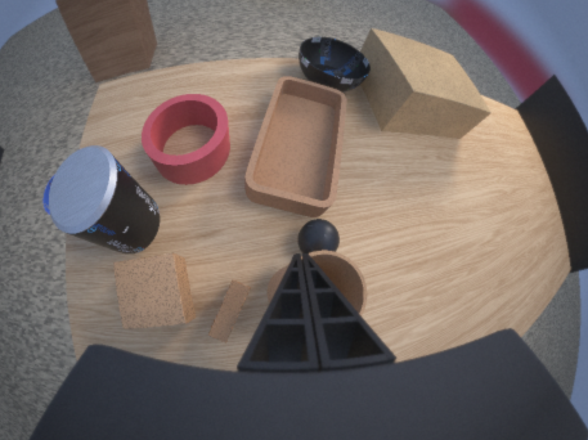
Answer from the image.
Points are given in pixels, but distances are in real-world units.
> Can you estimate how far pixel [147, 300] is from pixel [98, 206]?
95 millimetres
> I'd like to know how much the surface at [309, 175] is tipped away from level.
0°
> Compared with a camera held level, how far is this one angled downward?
71°
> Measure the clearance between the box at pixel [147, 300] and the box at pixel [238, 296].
19 millimetres
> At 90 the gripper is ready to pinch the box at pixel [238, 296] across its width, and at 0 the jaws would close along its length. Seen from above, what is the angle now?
68°
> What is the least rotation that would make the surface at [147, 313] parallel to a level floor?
0°
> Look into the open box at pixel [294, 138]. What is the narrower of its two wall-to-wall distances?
81 millimetres
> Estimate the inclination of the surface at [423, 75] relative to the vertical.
90°
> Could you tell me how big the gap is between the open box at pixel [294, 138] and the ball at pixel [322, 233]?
9 millimetres
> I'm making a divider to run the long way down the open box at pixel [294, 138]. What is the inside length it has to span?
163 millimetres
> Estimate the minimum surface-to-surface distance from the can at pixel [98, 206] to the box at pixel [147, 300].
13 millimetres
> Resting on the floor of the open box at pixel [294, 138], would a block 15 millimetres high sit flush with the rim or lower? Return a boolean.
true
